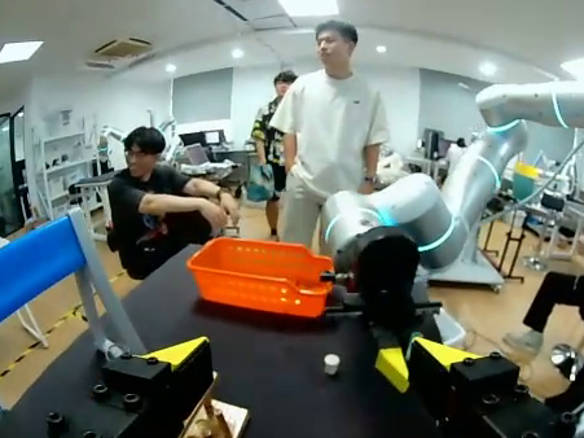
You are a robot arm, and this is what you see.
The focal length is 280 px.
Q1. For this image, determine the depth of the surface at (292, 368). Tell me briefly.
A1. About 38.5 centimetres from the camera.

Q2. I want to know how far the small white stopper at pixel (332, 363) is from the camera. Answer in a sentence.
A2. The small white stopper at pixel (332, 363) sits about 36.5 centimetres away.

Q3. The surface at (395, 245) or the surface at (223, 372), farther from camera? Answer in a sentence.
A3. I'd go with the surface at (223, 372).

